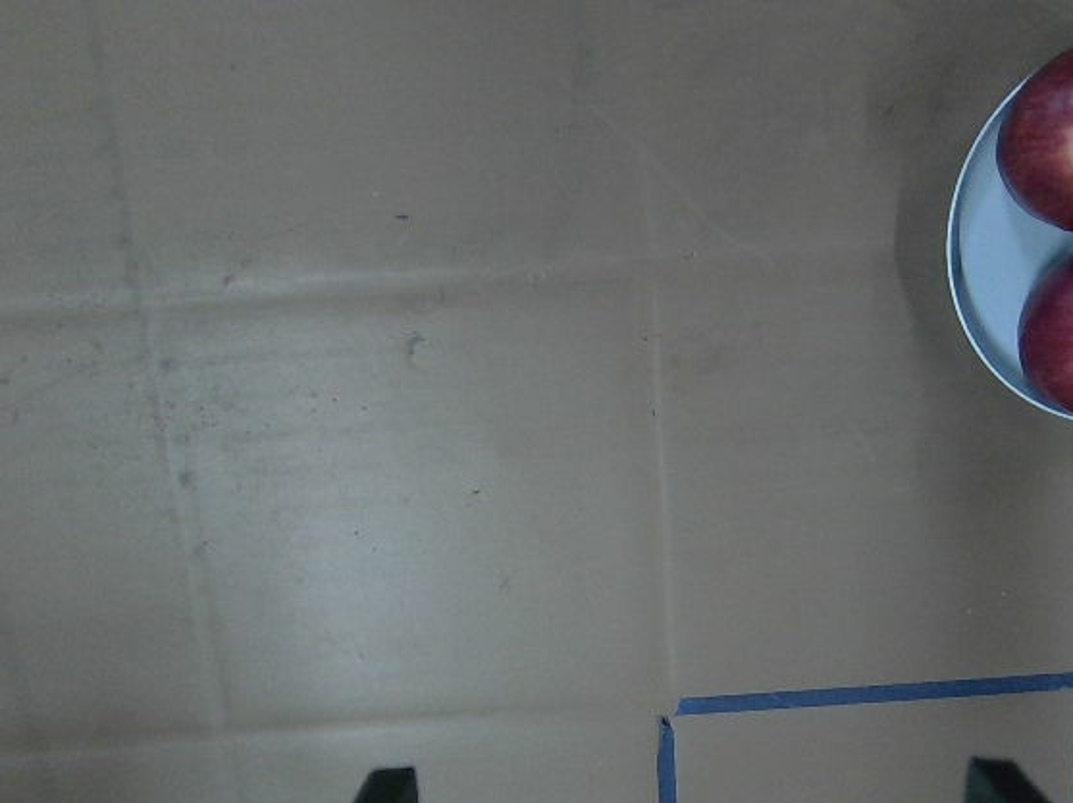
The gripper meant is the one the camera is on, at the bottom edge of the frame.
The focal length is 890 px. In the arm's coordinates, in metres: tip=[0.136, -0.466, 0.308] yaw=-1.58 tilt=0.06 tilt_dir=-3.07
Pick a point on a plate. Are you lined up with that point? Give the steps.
Plate: pixel (998, 249)
Spot straight below the gripper: (643, 486)
Error right in the image ≈ 0.176 m
Error up in the image ≈ 0.117 m
Image right, in the arm's axes = (cos(yaw), sin(yaw)) = (cos(-1.58), sin(-1.58)) = (-0.009, -1.000)
Image up, in the arm's axes = (-sin(yaw), cos(yaw)) = (1.000, -0.009)
Move = error right · image right + error up · image up = 0.176 · (-0.009, -1.000) + 0.117 · (1.000, -0.009) = (0.115, -0.177) m
Target = tip + move = (0.136, -0.466) + (0.115, -0.177) = (0.251, -0.643) m
Length of the move = √(0.115² + (-0.177)²) = 0.211 m
Lined up (within 0.02 m)? 0.211 ≥ 0.02, so no
